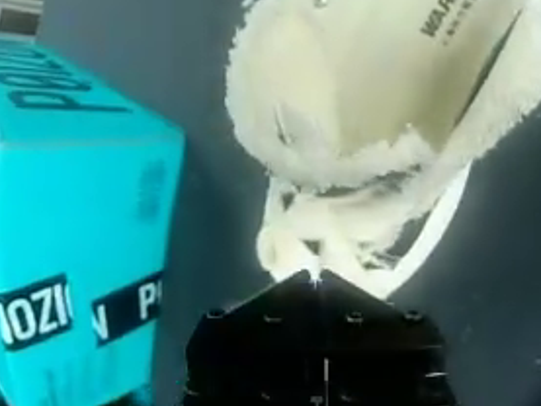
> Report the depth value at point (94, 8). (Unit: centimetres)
40 centimeters.
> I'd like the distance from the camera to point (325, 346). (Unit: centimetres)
8 centimeters.
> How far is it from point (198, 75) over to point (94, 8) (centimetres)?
20 centimeters.
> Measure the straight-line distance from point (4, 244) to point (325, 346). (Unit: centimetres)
23 centimeters.
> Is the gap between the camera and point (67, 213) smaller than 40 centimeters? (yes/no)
Yes.
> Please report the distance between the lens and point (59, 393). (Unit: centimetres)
31 centimeters.
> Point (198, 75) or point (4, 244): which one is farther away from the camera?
Point (198, 75).
